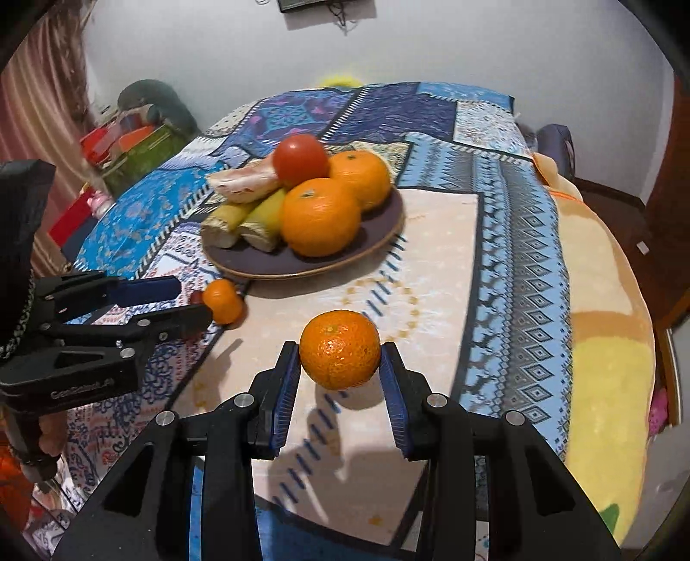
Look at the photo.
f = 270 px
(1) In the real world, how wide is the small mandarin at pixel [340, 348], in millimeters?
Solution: About 35mm
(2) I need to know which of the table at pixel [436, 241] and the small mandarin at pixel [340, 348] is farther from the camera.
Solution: The table
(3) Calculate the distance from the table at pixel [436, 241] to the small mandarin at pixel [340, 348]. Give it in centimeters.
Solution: About 14.2cm
